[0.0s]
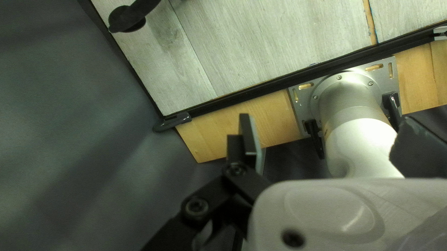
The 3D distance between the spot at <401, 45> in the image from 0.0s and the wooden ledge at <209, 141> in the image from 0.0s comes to forty-four centimetres.
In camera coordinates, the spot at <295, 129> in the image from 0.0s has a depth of fifty-six centimetres.
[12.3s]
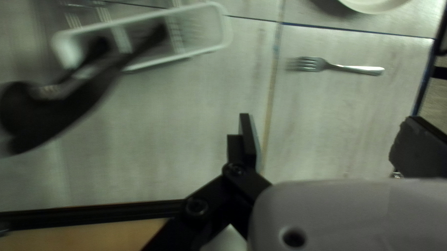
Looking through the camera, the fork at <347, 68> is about forty-two centimetres away.
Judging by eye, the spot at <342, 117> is forty-six centimetres from the camera.
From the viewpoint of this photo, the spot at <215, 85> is thirty-seven centimetres away.
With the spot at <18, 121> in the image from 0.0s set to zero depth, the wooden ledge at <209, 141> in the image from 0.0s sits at twenty-six centimetres.
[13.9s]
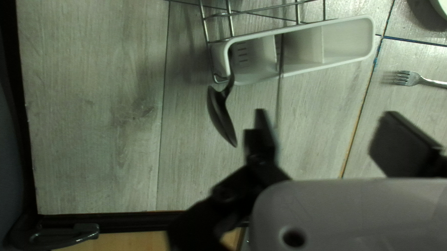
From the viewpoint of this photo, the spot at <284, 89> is thirty-seven centimetres away.
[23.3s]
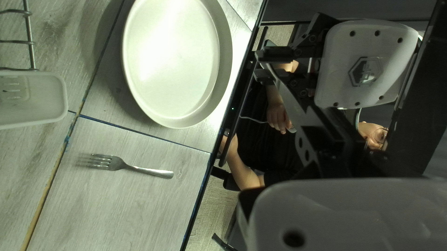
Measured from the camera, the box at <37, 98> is twenty-seven centimetres away.
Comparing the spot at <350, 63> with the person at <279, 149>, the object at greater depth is the person at <279, 149>.
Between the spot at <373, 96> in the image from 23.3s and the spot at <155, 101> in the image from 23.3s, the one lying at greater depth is the spot at <155, 101> in the image from 23.3s.
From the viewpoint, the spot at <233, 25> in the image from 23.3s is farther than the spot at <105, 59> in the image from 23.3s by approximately twenty centimetres.
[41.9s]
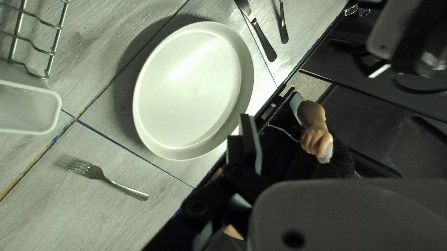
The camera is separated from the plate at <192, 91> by forty-five centimetres.
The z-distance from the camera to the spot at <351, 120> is two hundred thirty-one centimetres.
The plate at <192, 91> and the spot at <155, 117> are eight centimetres apart.
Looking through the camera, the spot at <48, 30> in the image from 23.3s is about twenty-nine centimetres away.
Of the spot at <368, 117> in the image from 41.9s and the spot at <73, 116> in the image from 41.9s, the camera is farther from the spot at <368, 117> in the image from 41.9s.
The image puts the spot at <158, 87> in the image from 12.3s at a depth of thirty-five centimetres.
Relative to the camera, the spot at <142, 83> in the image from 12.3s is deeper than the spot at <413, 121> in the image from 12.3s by twenty-one centimetres.
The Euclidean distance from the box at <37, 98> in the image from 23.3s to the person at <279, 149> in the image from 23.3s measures eighty-nine centimetres.
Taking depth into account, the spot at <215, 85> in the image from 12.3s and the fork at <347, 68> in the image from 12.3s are twenty-three centimetres apart.
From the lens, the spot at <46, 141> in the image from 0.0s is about forty centimetres away.
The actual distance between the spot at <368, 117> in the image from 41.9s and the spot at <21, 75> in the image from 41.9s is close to two hundred fifty centimetres.
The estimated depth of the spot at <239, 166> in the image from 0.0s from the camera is eleven centimetres.
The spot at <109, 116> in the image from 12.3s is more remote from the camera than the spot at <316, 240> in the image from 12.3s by twenty-eight centimetres.
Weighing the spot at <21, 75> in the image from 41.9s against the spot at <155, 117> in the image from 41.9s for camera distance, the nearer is the spot at <21, 75> in the image from 41.9s.
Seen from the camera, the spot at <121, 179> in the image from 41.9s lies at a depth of forty-four centimetres.
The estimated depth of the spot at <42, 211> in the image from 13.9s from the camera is thirty-five centimetres.
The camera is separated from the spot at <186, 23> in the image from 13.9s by thirty-one centimetres.
